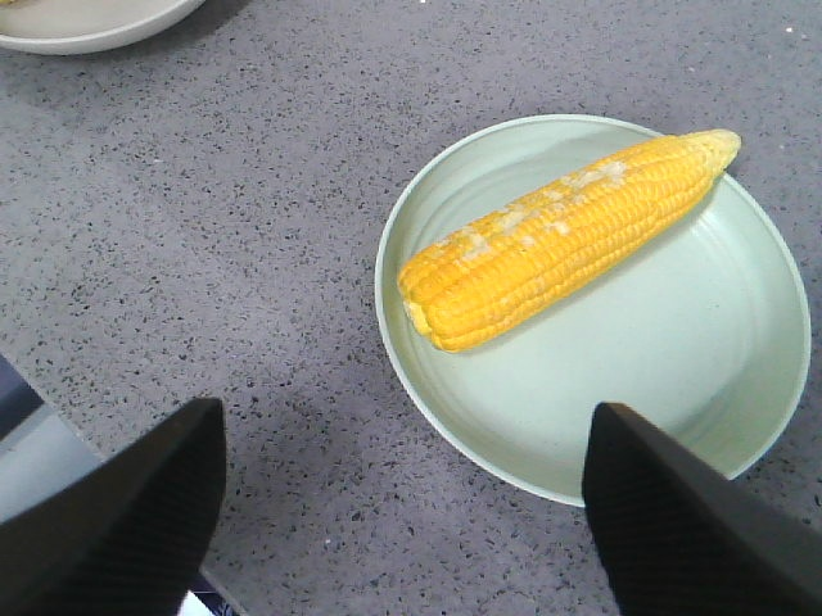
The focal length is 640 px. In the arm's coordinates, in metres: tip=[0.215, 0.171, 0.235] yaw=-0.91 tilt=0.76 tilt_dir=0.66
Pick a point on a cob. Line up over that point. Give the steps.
Cob: at (518, 259)
Spot straight below the gripper: (403, 502)
Error right in the image ≈ 0.046 m
Error up in the image ≈ 0.096 m
Image right, in the arm's axes = (cos(yaw), sin(yaw)) = (cos(-0.91), sin(-0.91)) = (0.614, -0.790)
Image up, in the arm's axes = (-sin(yaw), cos(yaw)) = (0.790, 0.614)
Move = error right × image right + error up × image up = 0.046 × (0.614, -0.790) + 0.096 × (0.790, 0.614) = (0.104, 0.023) m
Target = tip + move = (0.215, 0.171) + (0.104, 0.023) = (0.319, 0.194) m
Length of the move = √(0.104² + 0.023²) = 0.107 m
Lined up to begin with (within 0.02 m)? 0.107 ≥ 0.02, so no
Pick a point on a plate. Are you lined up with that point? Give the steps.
Plate: at (691, 334)
Spot straight below the gripper: (403, 502)
Error right in the image ≈ 0.134 m
Error up in the image ≈ 0.077 m
Image right, in the arm's axes = (cos(yaw), sin(yaw)) = (cos(-0.91), sin(-0.91)) = (0.614, -0.790)
Image up, in the arm's axes = (-sin(yaw), cos(yaw)) = (0.790, 0.614)
Move = error right × image right + error up × image up = 0.134 × (0.614, -0.790) + 0.077 × (0.790, 0.614) = (0.143, -0.059) m
Target = tip + move = (0.215, 0.171) + (0.143, -0.059) = (0.358, 0.112) m
Length of the move = √(0.143² + (-0.059)²) = 0.155 m
Lined up (within 0.02 m)? 0.155 ≥ 0.02, so no
